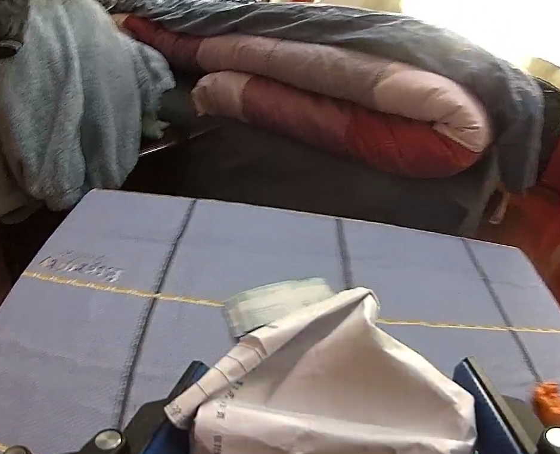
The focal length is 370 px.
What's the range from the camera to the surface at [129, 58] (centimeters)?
Approximately 56.8 cm

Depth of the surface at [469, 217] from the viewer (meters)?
Approximately 0.507 m

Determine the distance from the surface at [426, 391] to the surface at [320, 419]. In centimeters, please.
Approximately 2.8 cm

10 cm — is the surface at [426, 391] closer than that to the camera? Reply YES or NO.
YES

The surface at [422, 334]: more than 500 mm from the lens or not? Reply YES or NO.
NO

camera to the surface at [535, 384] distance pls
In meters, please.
Approximately 0.241 m

